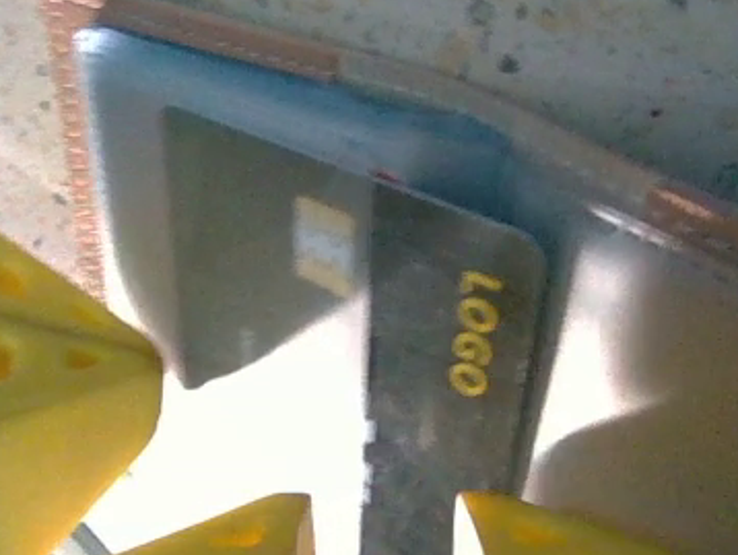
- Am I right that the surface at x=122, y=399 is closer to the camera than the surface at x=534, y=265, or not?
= No.
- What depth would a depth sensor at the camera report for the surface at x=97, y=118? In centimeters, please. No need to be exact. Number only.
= 12
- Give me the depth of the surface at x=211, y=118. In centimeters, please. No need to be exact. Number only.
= 10
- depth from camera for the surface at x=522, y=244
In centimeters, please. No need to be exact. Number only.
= 7
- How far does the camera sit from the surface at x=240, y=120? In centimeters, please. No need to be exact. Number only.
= 9
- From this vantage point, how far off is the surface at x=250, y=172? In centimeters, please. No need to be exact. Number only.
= 9
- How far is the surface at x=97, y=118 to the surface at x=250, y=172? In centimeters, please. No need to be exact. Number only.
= 3
